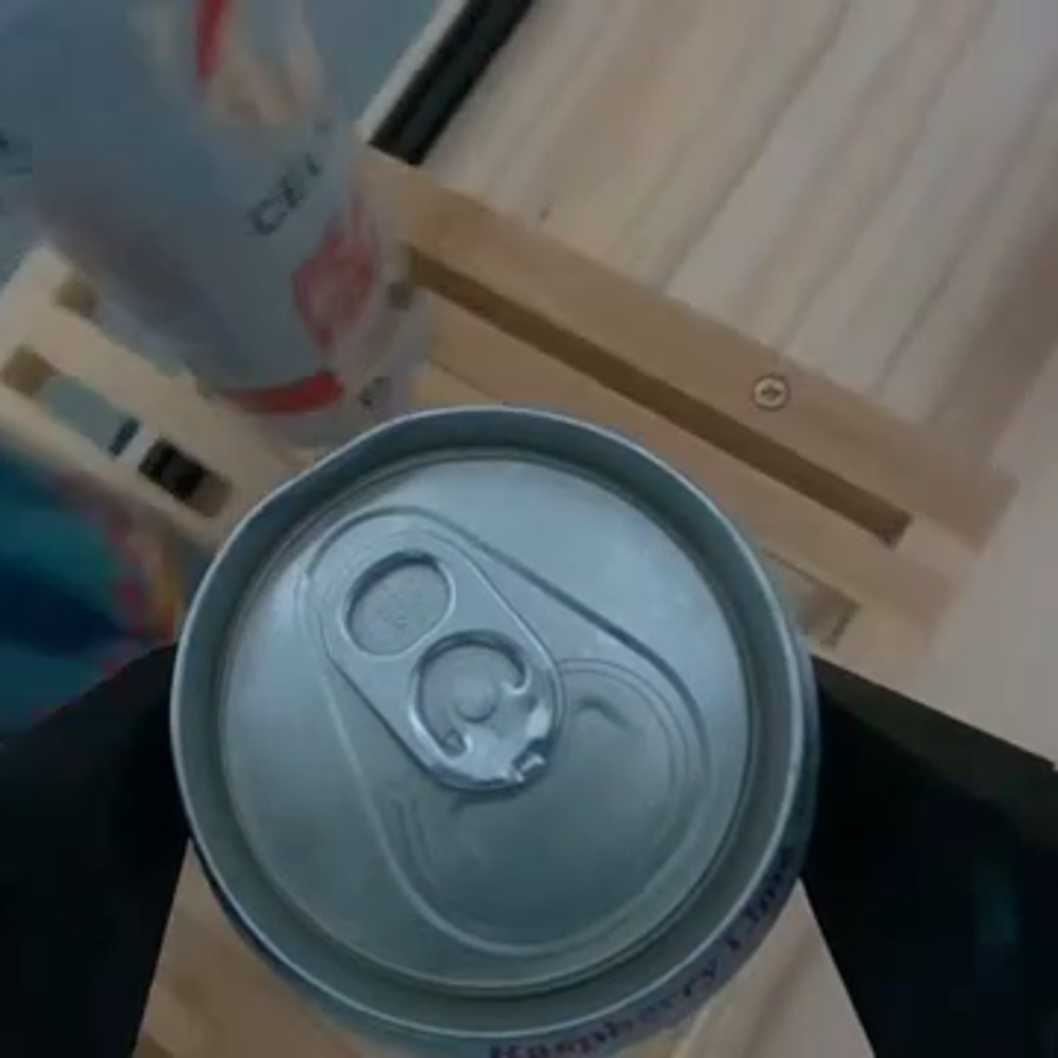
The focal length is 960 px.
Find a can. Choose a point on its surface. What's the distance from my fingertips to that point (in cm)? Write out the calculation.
Where the fingertips would meet: pixel (502, 704), depth ≈ 11.0 cm
Can: pixel (498, 724), depth ≈ 7.8 cm
Ahead = object depth − fingertip depth = 7.8 − 11.0 = -3.2 cm
Right of the fingertips ≈ -0.3 cm
Down from the fingertips ≈ -0.4 cm
Distance = √(ahead² + right² + down²) = √((-3.2)² + (-0.3)² + (-0.4)²) = 3.2 cm
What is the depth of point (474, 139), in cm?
44.2
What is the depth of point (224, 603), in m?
0.086
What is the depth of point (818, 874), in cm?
9.2
